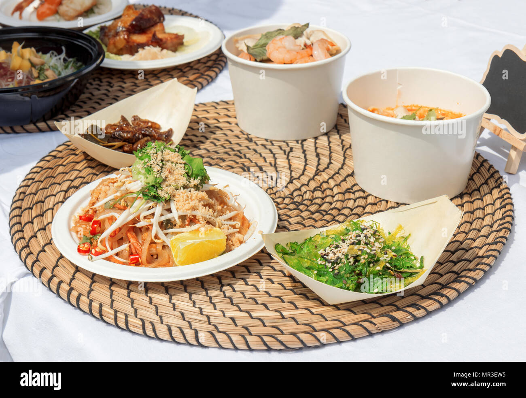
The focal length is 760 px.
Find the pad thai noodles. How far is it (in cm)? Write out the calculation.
Position in the image: (161, 213)
Endpoints: (73, 220), (243, 209)
Apparent span = sqrt((243 - 73)^2 + (220 - 209)^2) = 170 px
True span ≈ 13.5 cm
Depth = focal length * true span / apparent span = 760 * 13.5 / 170 = 60.4 cm
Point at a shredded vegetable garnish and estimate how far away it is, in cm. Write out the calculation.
Position in the image: (356, 258)
Endpoints: (276, 250), (423, 263)
Apparent span = sqrt((423 - 276)^2 + (263 - 250)^2) = 148 px
True span ≈ 10.8 cm
Depth = focal length * true span / apparent span = 760 * 10.8 / 148 = 55.5 cm
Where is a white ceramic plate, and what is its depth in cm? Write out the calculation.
Position in the image: (218, 264)
Endpoints: (57, 248), (276, 219)
Apparent span = sqrt((276 - 57)^2 + (248 - 219)^2) = 221 px
True span ≈ 17.2 cm
Depth = focal length * true span / apparent span = 760 * 17.2 / 221 = 59.1 cm
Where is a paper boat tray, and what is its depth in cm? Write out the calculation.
Position in the image: (413, 220)
Endpoints: (288, 269), (459, 220)
Apparent span = sqrt((459 - 288)^2 + (269 - 220)^2) = 178 px
True span ≈ 13.4 cm
Depth = focal length * true span / apparent span = 760 * 13.4 / 178 = 57.2 cm
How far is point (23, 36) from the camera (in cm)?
88.1
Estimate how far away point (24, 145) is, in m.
0.781
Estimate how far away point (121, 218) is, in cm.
59.5
